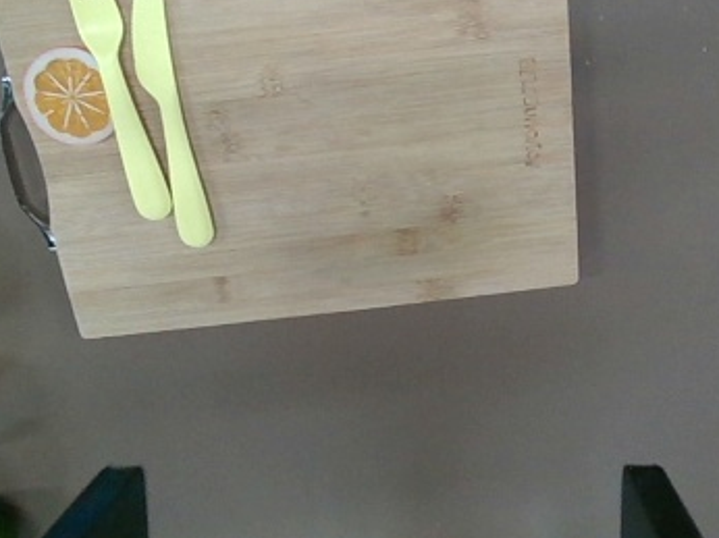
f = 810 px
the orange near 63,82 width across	4.6 cm
